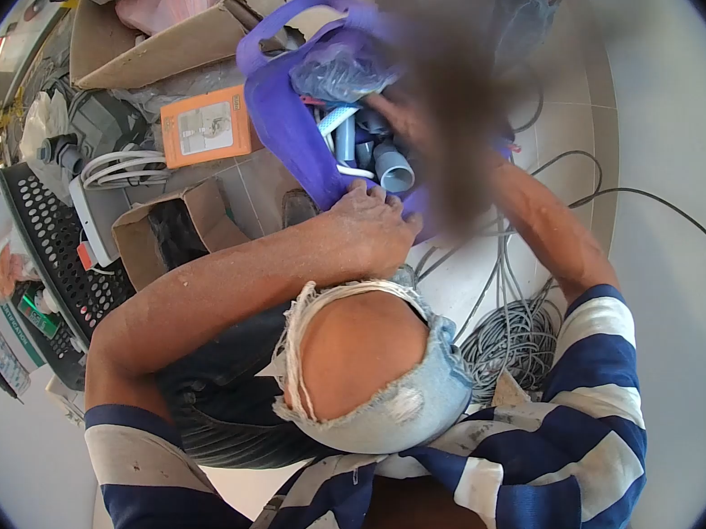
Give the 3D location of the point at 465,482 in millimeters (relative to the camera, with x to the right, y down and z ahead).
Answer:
(76, 148, 133)

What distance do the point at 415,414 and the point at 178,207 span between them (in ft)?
1.70

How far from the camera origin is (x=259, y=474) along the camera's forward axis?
27.0cm

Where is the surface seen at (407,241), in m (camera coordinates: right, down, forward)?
(0.053, -0.022, 0.268)

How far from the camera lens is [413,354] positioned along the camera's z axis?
139 mm

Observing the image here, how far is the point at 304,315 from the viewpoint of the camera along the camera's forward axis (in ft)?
0.61

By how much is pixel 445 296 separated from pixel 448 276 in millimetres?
57

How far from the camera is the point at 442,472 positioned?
147 millimetres

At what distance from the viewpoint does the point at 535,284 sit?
2.085 ft

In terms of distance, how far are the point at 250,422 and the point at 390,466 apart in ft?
0.57

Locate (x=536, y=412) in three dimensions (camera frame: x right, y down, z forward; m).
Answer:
(0.159, 0.128, 0.176)

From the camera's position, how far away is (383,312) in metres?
0.15

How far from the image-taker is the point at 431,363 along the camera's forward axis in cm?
14.3

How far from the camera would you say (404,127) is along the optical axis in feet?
1.02

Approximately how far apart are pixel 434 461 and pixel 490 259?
1.719ft

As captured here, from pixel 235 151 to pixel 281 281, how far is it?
0.28 meters

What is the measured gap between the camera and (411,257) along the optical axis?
1.891ft
